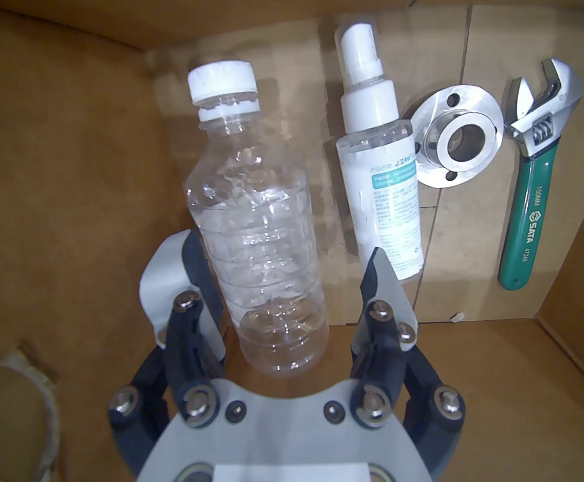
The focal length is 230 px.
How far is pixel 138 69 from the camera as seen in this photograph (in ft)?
0.405

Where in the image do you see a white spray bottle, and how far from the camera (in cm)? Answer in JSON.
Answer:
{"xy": [381, 178], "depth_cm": 11.9}

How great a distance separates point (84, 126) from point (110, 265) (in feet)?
0.200

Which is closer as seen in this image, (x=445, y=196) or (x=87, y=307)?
(x=87, y=307)

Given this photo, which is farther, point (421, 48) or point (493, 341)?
point (493, 341)

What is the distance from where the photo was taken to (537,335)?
18.0cm

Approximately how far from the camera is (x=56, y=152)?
8.0 centimetres

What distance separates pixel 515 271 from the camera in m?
0.167

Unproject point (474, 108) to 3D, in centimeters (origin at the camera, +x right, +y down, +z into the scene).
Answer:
(10.0, -7.2, 12.3)

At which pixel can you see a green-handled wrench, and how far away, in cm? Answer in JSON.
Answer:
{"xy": [529, 204], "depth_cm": 14.4}

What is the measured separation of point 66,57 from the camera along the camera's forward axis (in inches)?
3.20

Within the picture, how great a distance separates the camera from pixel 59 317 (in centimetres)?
7.7

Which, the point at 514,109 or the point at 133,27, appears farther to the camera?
the point at 514,109

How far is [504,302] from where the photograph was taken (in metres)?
0.193

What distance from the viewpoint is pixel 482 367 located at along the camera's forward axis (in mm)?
166

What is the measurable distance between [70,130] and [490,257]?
266mm

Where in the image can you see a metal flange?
(458, 138)

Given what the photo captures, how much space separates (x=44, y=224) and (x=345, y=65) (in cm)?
14.1

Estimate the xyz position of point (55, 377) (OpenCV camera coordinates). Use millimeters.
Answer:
(-84, 48, 72)

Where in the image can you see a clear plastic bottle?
[258,233]

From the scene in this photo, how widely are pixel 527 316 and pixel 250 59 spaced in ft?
0.986
